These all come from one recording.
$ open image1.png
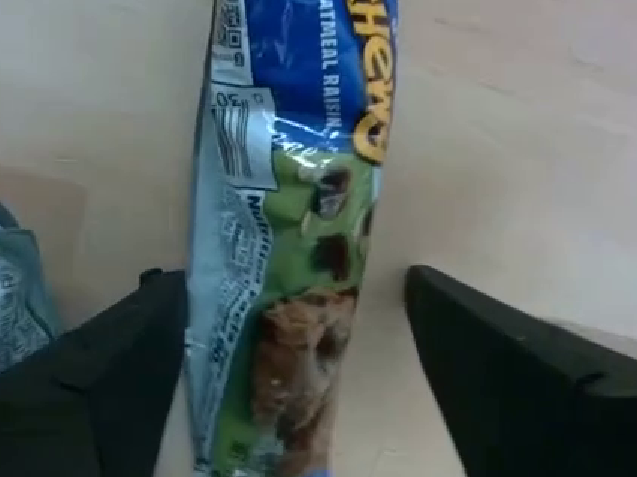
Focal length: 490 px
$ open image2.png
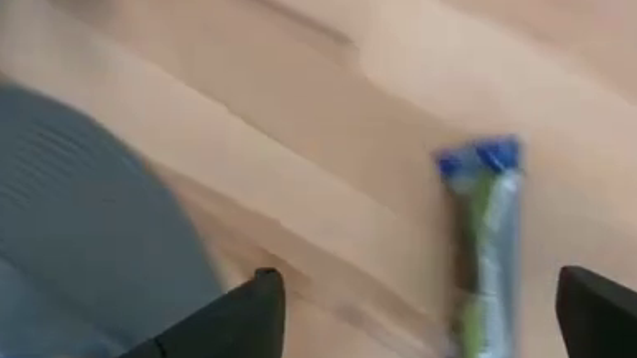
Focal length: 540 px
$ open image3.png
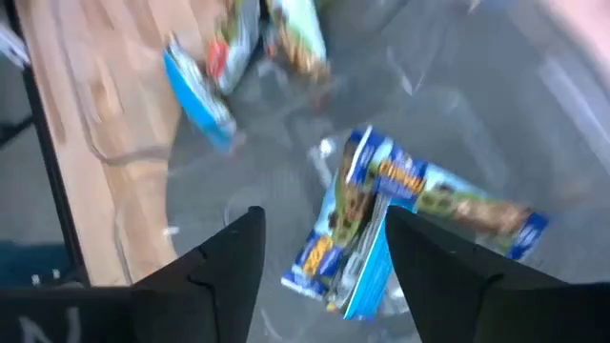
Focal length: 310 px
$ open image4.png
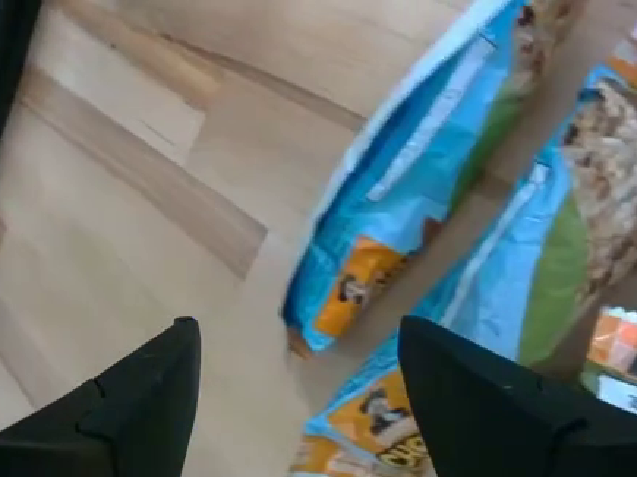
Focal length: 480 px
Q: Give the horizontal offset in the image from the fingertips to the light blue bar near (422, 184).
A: Approximately 3.0 cm to the right.
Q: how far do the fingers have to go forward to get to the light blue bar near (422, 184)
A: 2.5 cm forward.
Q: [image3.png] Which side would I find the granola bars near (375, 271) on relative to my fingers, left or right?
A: My answer: right.
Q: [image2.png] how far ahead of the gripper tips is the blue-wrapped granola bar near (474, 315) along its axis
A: Close to 7.2 cm.
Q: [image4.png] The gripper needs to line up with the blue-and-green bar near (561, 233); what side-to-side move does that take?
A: Roughly 5.0 cm to the right.
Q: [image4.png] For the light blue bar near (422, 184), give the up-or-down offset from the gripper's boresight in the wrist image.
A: Nudge it 3.1 cm up.
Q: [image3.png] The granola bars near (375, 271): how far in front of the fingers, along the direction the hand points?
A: Approx. 8.6 cm.
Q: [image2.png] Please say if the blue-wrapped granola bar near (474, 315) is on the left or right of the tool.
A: Easy: right.
